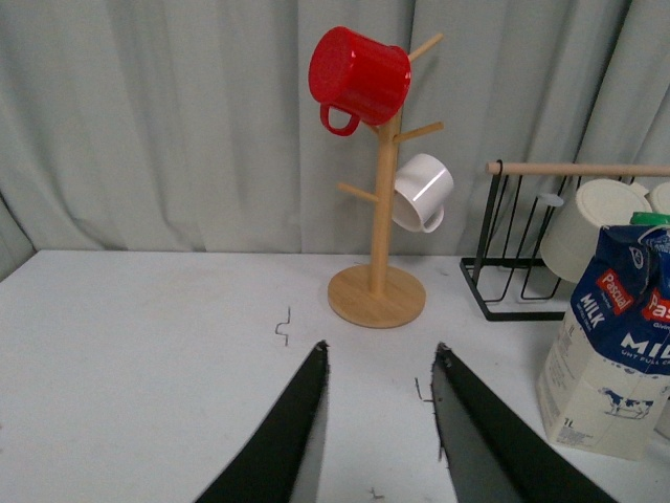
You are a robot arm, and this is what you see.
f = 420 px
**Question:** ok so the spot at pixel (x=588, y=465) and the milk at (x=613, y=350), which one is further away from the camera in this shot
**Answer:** The spot at pixel (x=588, y=465)

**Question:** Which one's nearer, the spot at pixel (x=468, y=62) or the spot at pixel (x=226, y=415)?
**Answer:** The spot at pixel (x=226, y=415)

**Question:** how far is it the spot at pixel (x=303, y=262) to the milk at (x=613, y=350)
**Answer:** Around 413 mm

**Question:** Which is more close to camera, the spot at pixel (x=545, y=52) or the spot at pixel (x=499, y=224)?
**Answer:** The spot at pixel (x=545, y=52)

